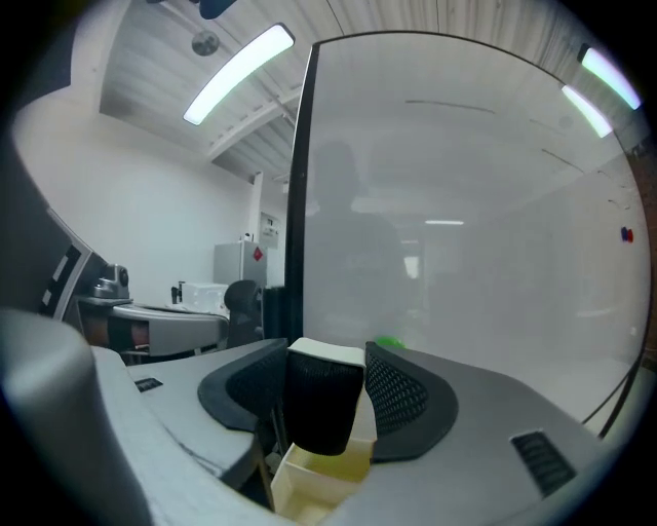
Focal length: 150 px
Question: How far away from the viewer does the point at x=238, y=150 sit?
Answer: 195 centimetres

Question: How far away from the viewer does the point at x=326, y=320 sit?
Answer: 13 centimetres

Question: How far away from the viewer does the point at x=210, y=265 sit?
Answer: 198 centimetres

Question: How far away from the viewer does the point at x=265, y=178 sit?
Answer: 262 centimetres

